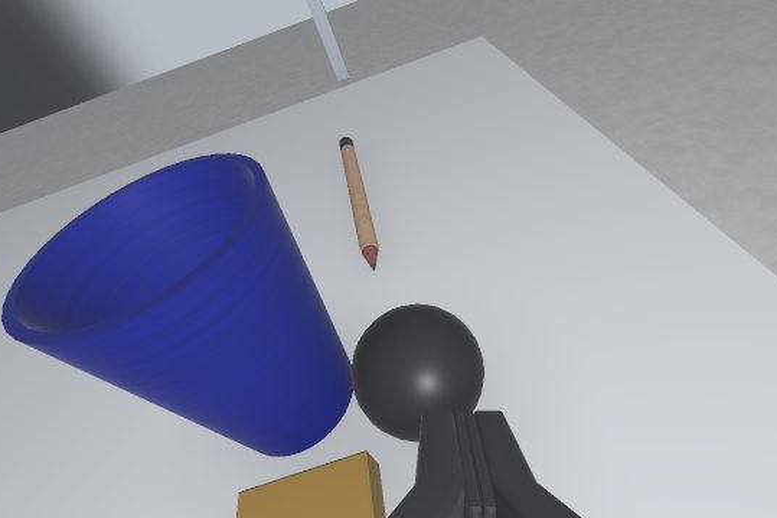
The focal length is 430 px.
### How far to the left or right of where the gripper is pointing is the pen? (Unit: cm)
Lining my fingers up with the pen takes a sideways move of 4.1 centimetres to the left.

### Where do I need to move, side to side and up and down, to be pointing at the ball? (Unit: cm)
The sideways and vertical offset from the gripper's axis to the ball is 1.2 centimetres to the left and 1.7 centimetres up.

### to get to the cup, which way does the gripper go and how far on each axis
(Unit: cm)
In the tool frame, the cup is offset from the fingertips by 5.9 centimetres to the left, 3.6 centimetres up and 0.5 centimetres back.

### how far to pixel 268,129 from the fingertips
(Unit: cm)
The straight-line distance between the gripper tips and pixel 268,129 is 33.6 centimetres.

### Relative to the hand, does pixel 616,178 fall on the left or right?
Measured against the claw, pixel 616,178 lies right.

